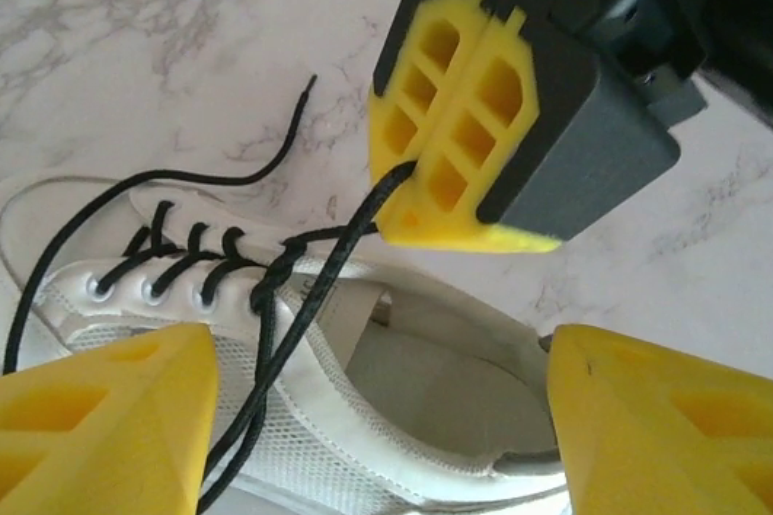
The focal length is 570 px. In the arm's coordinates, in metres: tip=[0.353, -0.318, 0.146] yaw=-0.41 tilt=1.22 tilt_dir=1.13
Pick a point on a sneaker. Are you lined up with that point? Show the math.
Sneaker: pixel (399, 415)
Going straight down, the gripper lands at: (356, 465)
Error right in the picture ≈ 0.011 m
Error up in the picture ≈ 0.014 m
Picture right, in the arm's axes = (cos(yaw), sin(yaw)) = (cos(-0.41), sin(-0.41)) = (0.917, -0.399)
Picture up, in the arm's axes = (-sin(yaw), cos(yaw)) = (0.399, 0.917)
Move = error right × picture right + error up × picture up = 0.011 × (0.917, -0.399) + 0.014 × (0.399, 0.917) = (0.016, 0.008) m
Goal = tip + move = (0.353, -0.318) + (0.016, 0.008) = (0.369, -0.310) m
Length of the move = √(0.016² + 0.008²) = 0.018 m
Lined up (within 0.02 m)? 0.018 < 0.02, so yes
